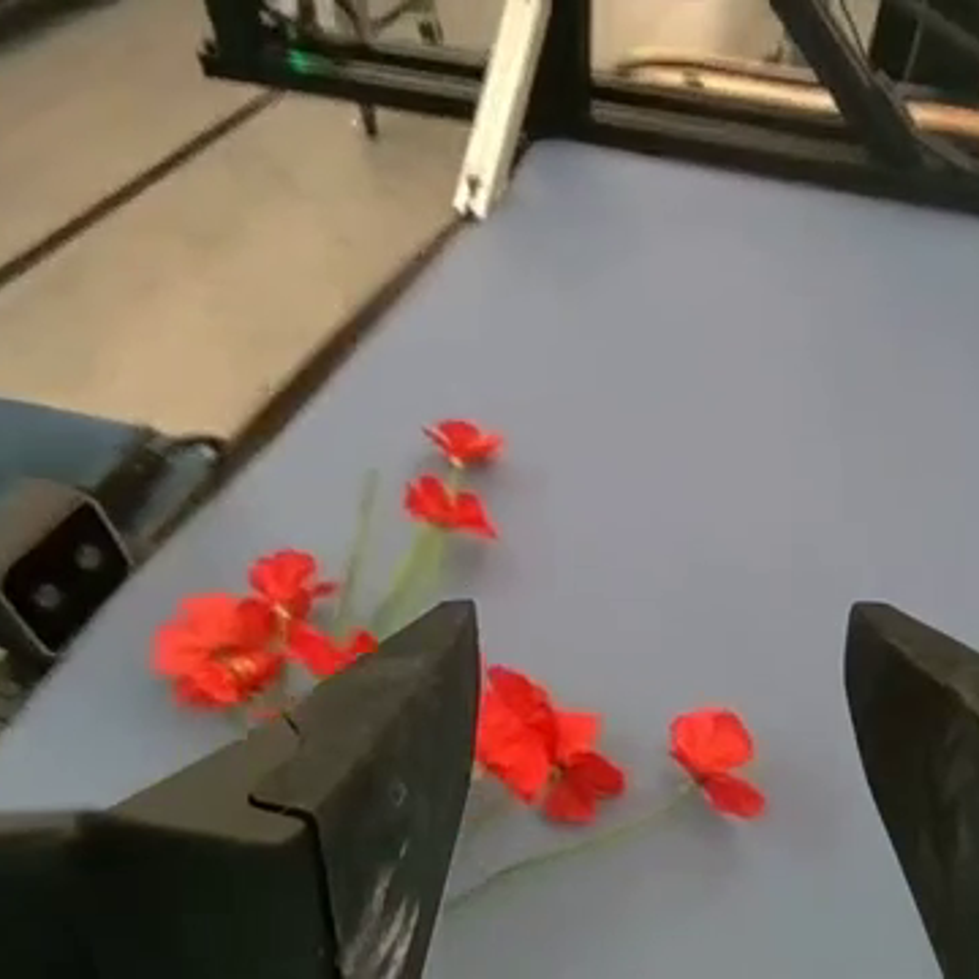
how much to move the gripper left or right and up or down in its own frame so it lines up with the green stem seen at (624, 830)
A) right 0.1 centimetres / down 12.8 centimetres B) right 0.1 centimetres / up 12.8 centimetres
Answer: A
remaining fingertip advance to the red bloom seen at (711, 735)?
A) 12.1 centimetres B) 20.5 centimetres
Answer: A
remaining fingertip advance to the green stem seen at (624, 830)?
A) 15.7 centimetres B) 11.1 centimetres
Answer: B
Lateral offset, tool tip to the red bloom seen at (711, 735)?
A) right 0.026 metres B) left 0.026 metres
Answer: A
